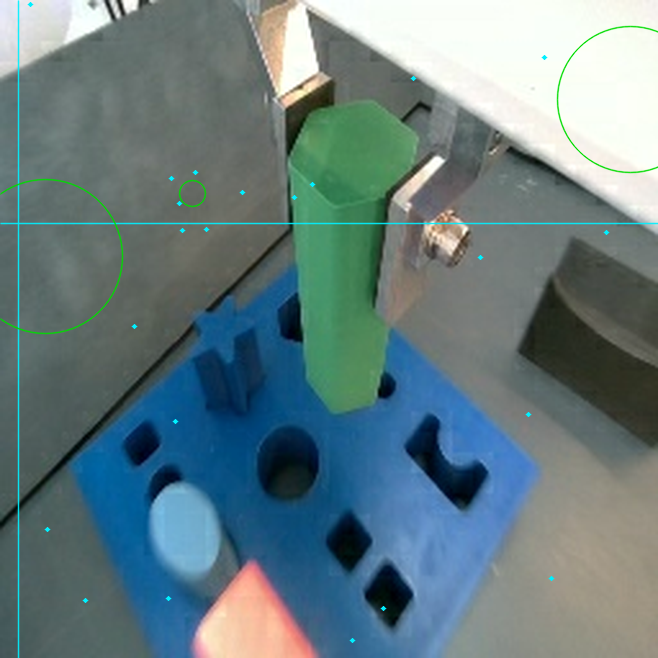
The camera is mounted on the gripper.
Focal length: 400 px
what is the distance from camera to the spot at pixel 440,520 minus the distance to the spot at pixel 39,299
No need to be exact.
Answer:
Approximately -3 inches.
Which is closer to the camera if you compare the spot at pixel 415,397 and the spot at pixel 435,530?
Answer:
The spot at pixel 435,530.
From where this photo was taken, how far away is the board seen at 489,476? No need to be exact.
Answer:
Approximately 10 inches.
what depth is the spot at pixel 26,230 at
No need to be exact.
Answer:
Approximately 12 inches.
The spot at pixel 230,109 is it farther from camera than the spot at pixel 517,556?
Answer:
Yes.
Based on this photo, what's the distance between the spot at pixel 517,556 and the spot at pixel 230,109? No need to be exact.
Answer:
Approximately 16 inches.
